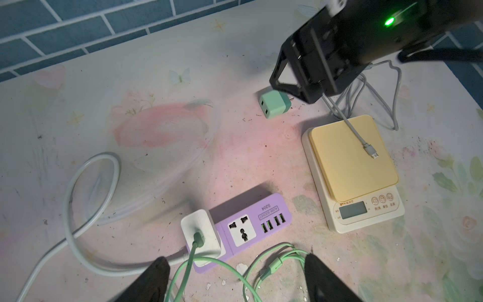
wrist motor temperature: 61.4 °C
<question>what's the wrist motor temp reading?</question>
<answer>The wrist motor is at 61.4 °C.</answer>
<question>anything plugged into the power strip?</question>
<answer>Yes, a white plug.</answer>
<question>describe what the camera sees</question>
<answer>A dark gripper hovers over a pale floral-patterned surface with a purple and white power strip, a small kitchen scale, a small green cube-like item and several cables.</answer>
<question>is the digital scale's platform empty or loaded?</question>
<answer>It has no load on it, just a cable end lying across the top.</answer>
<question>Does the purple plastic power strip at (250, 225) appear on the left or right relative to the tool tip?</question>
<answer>Right</answer>
